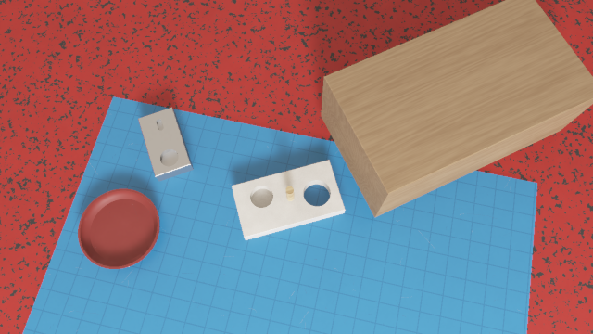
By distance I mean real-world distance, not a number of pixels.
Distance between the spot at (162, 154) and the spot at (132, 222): 7.6 cm
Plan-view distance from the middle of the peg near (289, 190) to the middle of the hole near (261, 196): 2.9 cm
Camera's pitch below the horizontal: 71 deg
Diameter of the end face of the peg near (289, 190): 0.8 cm
